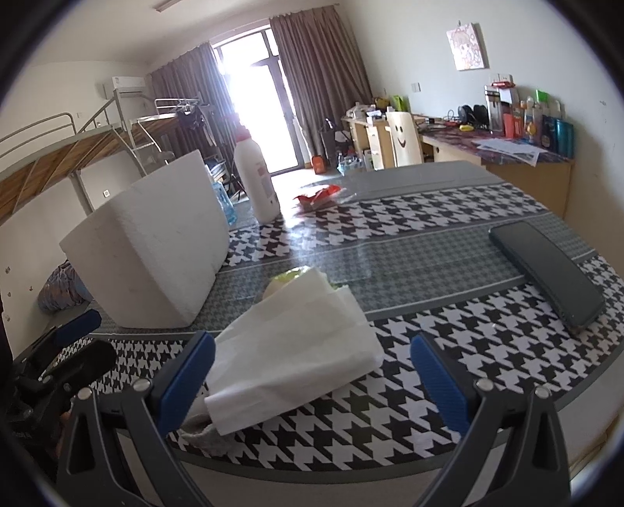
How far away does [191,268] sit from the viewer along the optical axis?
0.250 m

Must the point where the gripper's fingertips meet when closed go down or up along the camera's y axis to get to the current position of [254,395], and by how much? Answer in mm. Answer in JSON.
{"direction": "down", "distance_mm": 39}

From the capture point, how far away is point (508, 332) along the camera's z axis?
0.136 m

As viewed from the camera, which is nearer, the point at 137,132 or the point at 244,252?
the point at 244,252

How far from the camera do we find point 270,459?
0.377 ft

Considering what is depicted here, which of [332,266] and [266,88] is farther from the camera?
[266,88]

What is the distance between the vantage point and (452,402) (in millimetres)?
62

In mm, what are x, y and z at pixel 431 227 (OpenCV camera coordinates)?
(151, -49, 275)

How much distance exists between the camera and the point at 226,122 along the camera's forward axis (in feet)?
10.083

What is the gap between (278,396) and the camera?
0.124 meters

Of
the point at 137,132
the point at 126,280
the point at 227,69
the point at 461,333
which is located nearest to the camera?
the point at 461,333

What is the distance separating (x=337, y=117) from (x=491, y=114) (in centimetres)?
294.3

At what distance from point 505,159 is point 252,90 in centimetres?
383.6

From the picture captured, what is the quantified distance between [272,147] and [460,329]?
158.24 inches

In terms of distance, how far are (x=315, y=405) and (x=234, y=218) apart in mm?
397

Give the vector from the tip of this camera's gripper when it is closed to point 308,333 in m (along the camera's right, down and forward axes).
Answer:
(-0.004, 0.008, 0.022)

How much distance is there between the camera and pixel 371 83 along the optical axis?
8.781 feet

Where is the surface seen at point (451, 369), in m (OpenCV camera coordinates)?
(0.052, 0.039, 0.073)

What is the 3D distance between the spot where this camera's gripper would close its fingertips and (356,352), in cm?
3.3

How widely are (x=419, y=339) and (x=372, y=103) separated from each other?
153.41 inches

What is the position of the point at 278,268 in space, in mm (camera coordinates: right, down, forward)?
(-41, 4, 286)

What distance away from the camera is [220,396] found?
119mm

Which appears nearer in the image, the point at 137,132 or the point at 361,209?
the point at 361,209

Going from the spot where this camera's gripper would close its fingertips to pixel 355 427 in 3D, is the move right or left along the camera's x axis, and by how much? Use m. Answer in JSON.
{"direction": "right", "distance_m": 0.026}

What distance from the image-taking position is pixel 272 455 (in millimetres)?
117

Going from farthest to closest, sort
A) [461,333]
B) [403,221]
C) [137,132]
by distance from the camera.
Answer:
[137,132]
[403,221]
[461,333]

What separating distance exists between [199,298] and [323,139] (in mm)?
3239
